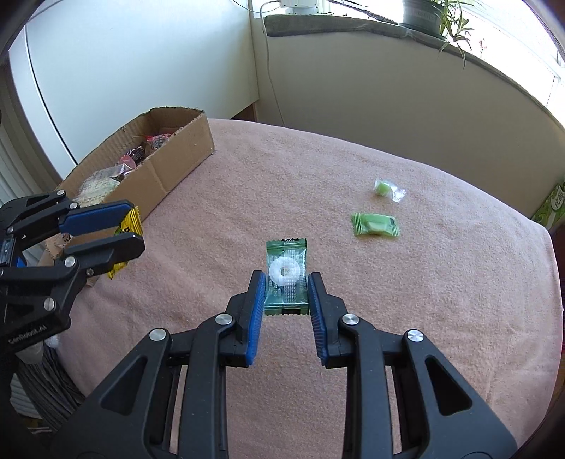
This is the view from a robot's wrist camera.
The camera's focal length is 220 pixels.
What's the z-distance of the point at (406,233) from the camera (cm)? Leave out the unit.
18.8
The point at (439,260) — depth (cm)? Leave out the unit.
16.7
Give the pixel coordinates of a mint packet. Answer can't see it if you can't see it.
(285,274)
